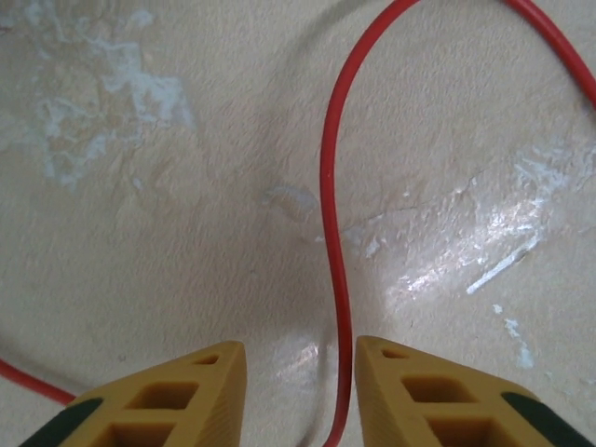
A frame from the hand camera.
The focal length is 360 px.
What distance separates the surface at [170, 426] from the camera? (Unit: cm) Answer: Roughly 5.8 cm from the viewpoint.
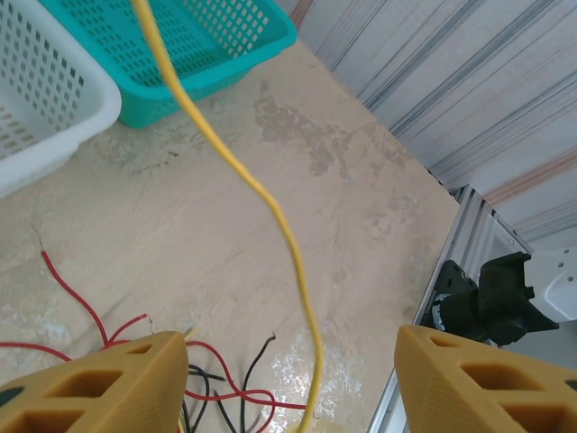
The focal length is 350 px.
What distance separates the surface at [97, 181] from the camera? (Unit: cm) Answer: Roughly 35.9 cm from the viewpoint.
